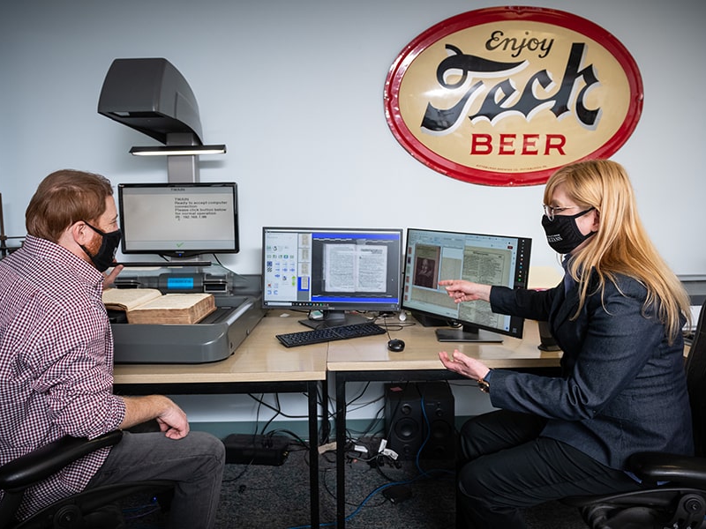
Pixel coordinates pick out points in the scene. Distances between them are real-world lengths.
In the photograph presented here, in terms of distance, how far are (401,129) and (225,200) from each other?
923mm

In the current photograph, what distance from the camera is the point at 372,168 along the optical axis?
232cm

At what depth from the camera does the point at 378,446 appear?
2370mm

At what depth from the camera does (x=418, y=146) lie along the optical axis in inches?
90.1

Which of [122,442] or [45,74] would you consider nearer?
[122,442]

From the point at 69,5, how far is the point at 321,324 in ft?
6.30

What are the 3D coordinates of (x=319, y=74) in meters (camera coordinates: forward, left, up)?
(2.25, 0.17, 0.93)

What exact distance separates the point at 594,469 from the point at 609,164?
841 millimetres

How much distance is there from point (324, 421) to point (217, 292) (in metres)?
0.80

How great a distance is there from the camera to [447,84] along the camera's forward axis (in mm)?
2257

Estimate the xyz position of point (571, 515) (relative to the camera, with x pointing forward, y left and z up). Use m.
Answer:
(1.89, -0.90, -1.03)

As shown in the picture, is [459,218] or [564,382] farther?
[459,218]

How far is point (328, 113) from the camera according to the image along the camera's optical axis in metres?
2.27

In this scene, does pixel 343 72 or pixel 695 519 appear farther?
pixel 343 72

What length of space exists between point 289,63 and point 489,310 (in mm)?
1507

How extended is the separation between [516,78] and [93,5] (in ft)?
6.76

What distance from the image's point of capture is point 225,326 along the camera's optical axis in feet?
4.98

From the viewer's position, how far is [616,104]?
2.31m

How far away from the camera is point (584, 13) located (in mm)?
2263

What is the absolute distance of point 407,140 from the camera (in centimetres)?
228

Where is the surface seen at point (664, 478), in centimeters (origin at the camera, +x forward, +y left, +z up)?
(109, -74, -51)
